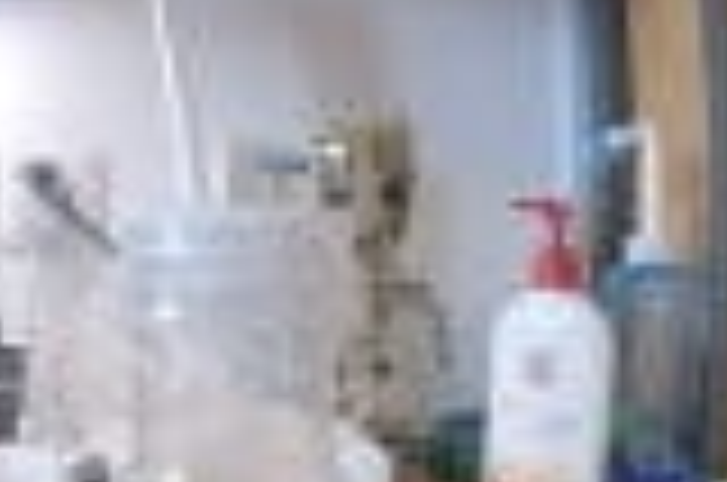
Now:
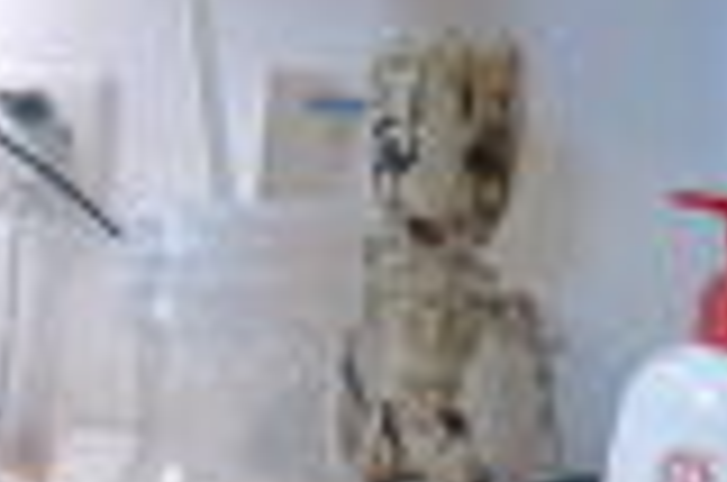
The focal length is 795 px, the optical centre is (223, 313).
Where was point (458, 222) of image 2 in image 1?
[377, 235]
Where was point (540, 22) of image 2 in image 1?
[414, 96]
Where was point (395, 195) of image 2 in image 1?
[339, 220]
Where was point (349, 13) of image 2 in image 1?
[278, 98]
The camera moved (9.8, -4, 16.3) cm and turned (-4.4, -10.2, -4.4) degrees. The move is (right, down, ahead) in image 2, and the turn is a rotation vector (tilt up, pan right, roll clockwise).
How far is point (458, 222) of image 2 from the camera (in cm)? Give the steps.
Match in image 1: (377, 235)
Lens distortion: too large to triangulate
Estimated depth: about 30.9 cm
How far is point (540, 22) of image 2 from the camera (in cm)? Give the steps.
Match in image 1: (414, 96)
Lens distortion: too large to triangulate
Estimated depth: about 43.9 cm
